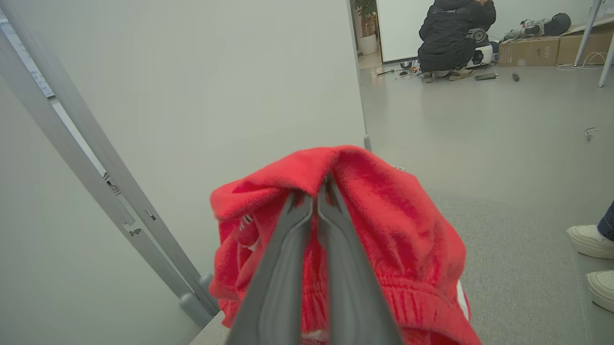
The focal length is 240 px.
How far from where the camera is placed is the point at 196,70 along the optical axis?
0.58 metres

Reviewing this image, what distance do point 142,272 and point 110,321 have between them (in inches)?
4.56

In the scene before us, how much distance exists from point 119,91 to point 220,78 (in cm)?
23.7

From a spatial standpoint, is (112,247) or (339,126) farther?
(339,126)

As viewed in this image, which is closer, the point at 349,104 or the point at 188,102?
the point at 188,102

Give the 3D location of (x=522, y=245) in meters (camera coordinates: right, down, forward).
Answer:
(0.395, 0.150, 0.413)

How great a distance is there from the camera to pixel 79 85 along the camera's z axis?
415 millimetres

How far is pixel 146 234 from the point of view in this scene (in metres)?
0.55

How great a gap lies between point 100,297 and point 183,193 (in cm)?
27.6

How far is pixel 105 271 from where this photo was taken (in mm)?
484

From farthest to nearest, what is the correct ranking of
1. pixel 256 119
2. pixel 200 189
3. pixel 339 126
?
1. pixel 339 126
2. pixel 256 119
3. pixel 200 189

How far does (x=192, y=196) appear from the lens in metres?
0.62

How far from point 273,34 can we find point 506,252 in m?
0.80

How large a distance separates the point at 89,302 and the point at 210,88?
0.56m

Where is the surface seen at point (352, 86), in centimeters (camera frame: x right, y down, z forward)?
(21.0, -36.0, 108.9)

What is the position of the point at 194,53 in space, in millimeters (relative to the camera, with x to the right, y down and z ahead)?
(-271, -267, 557)

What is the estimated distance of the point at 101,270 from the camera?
0.48 metres

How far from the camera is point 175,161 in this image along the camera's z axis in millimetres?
576

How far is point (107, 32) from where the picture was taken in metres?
0.43

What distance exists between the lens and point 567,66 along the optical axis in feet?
7.08

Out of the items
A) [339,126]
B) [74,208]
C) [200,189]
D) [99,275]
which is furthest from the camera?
[339,126]

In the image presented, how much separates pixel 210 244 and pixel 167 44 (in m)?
0.53

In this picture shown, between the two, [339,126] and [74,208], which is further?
[339,126]
